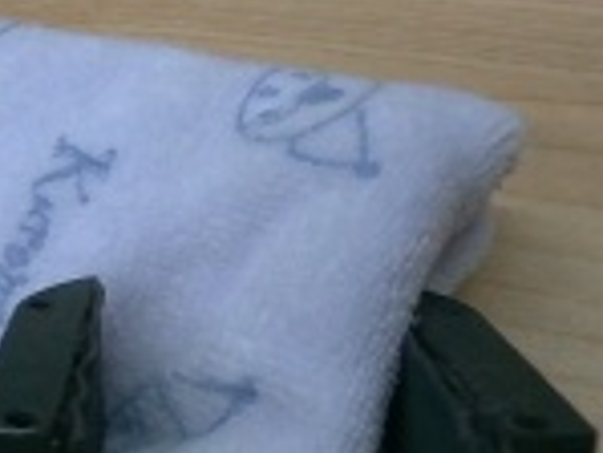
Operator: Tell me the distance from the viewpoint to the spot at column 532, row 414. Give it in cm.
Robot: ~7.1 centimetres.
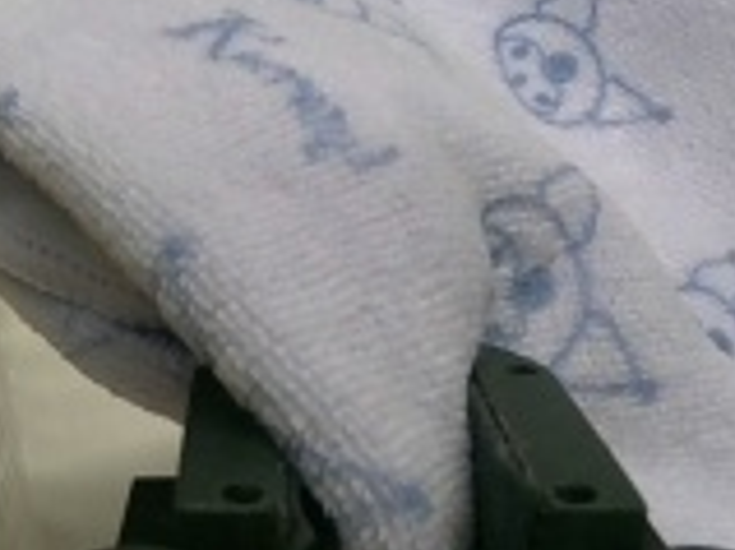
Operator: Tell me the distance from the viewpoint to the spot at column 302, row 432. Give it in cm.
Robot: ~8.7 centimetres.
